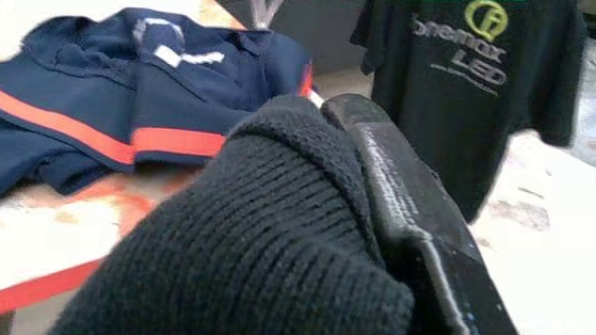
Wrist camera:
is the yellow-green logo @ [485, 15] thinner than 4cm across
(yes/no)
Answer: no
